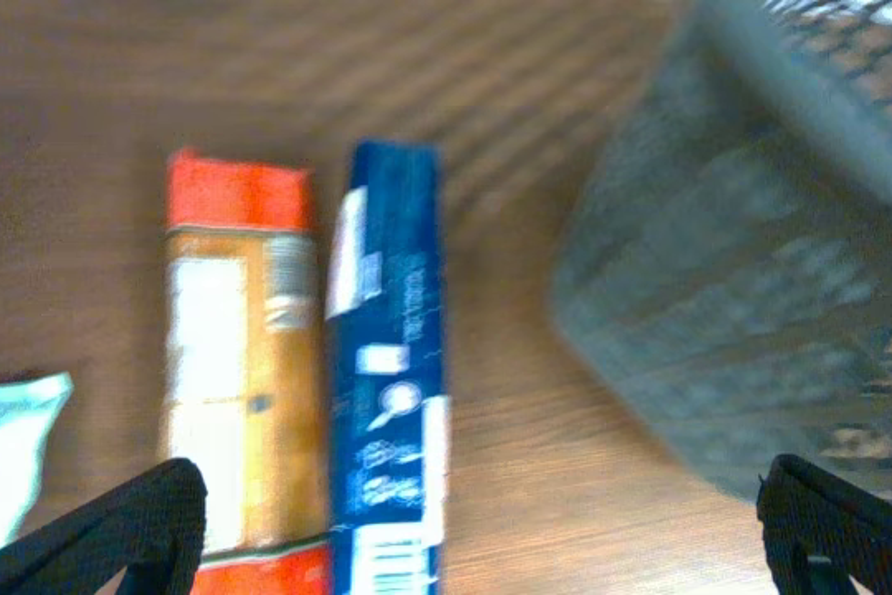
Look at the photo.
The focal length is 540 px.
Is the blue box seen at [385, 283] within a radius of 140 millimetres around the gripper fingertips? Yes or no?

No.

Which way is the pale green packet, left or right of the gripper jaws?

Left.

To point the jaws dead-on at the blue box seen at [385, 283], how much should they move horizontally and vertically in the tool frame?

Left by 64 millimetres and down by 52 millimetres.

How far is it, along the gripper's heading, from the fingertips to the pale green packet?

Around 154 millimetres.

